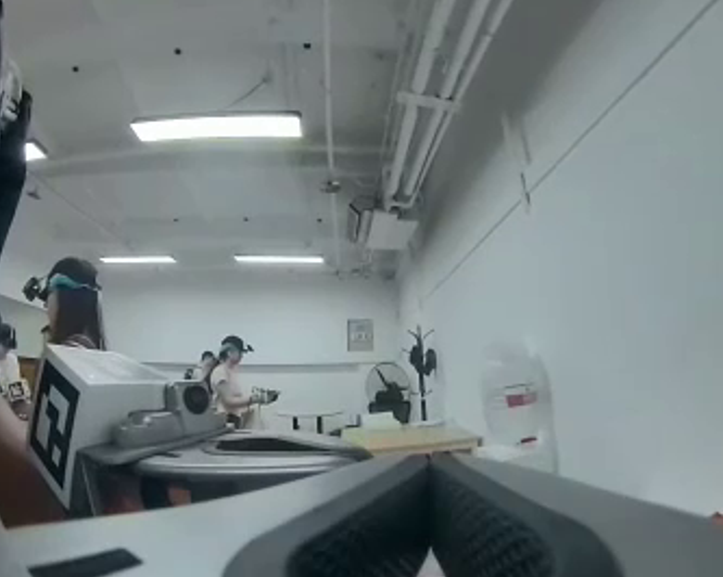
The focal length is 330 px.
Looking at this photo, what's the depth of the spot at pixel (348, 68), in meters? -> 2.30 m
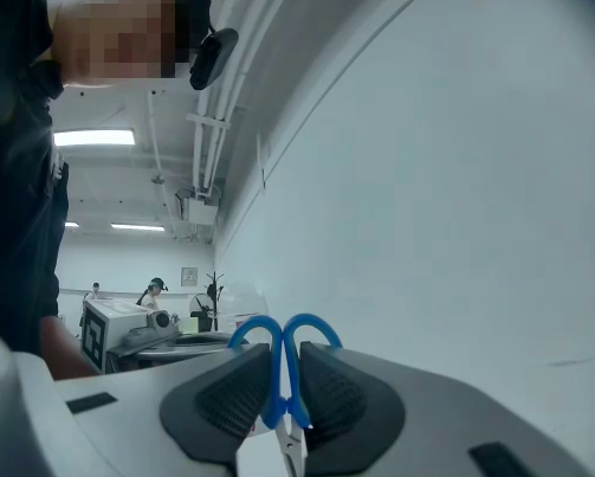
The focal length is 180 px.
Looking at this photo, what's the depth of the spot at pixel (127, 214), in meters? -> 3.03 m
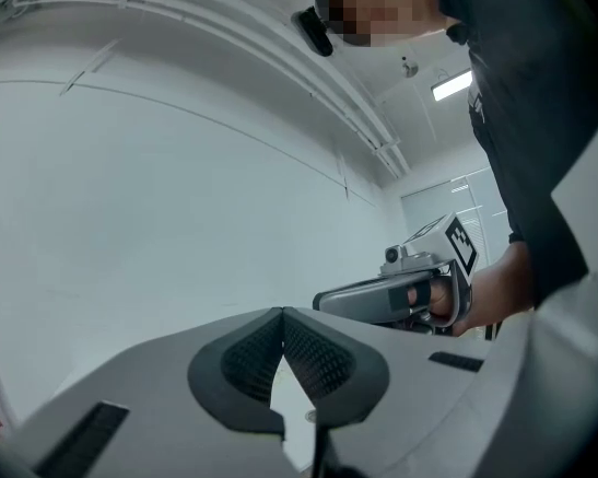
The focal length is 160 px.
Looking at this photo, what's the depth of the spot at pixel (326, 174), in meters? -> 1.48 m
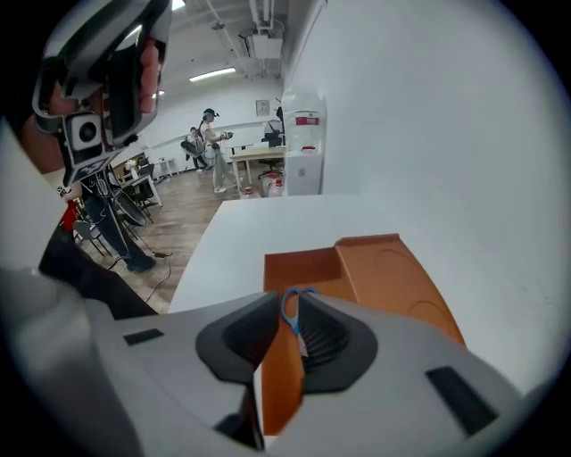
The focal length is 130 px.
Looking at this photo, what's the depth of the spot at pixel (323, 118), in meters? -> 0.78 m
